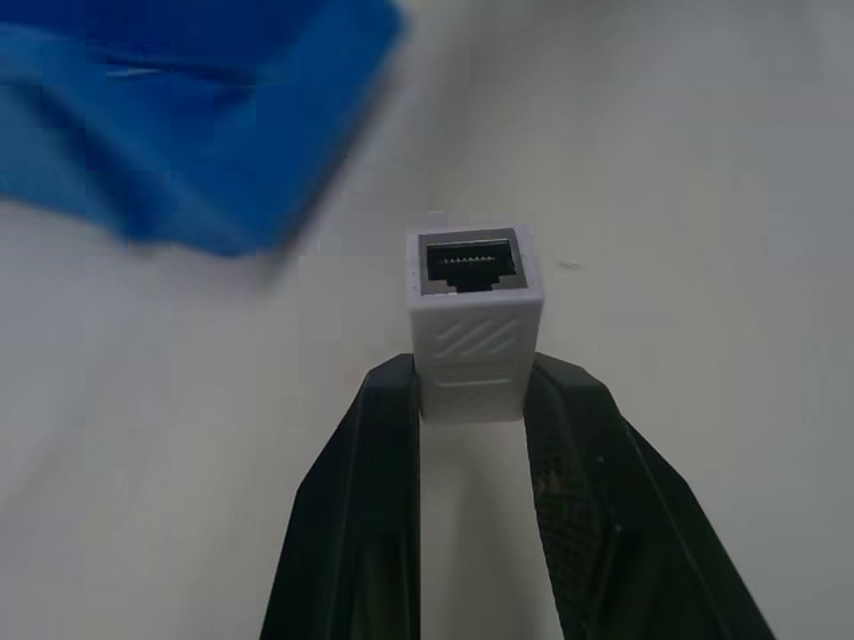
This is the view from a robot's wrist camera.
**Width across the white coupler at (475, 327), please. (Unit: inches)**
0.8 inches

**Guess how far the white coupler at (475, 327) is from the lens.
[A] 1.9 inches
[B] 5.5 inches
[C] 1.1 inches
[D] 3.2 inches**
[D]

